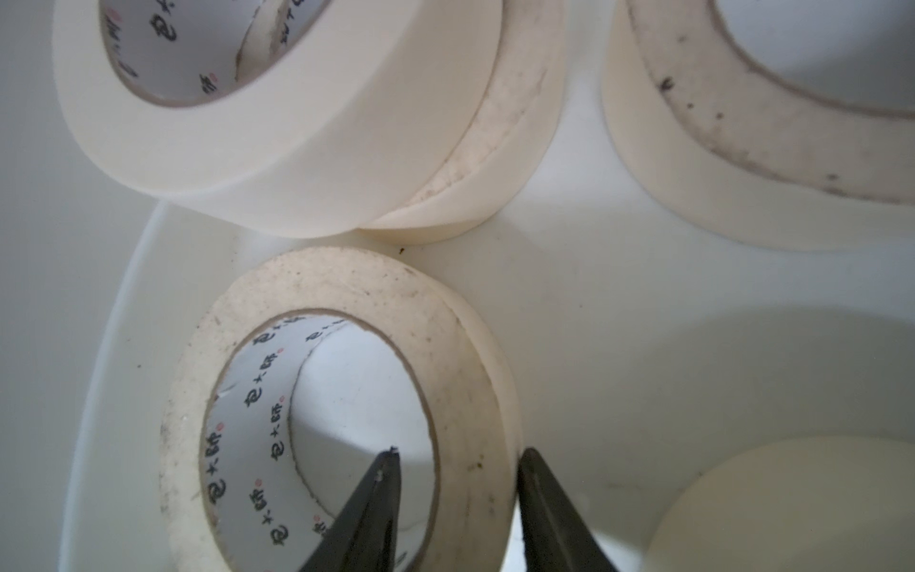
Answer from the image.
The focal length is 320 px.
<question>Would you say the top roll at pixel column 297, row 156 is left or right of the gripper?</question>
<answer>left</answer>
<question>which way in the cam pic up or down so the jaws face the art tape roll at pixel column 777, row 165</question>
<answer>up</answer>
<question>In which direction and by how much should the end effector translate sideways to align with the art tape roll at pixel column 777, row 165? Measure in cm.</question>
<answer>right 7</answer>
